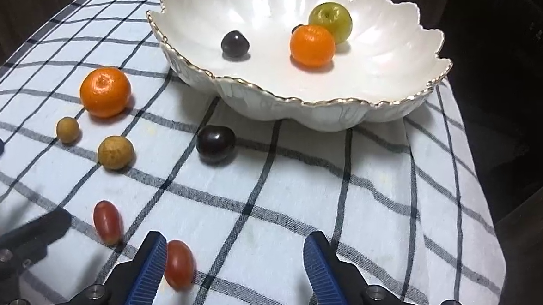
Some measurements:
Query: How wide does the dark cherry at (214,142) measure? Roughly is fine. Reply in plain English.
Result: About 3 cm across.
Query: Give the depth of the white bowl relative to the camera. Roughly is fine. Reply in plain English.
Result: That's 25 cm.
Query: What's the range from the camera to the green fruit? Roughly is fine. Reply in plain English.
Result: Roughly 25 cm from the viewpoint.
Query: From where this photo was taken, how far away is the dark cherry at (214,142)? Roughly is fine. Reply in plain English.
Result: It's roughly 20 cm from the lens.
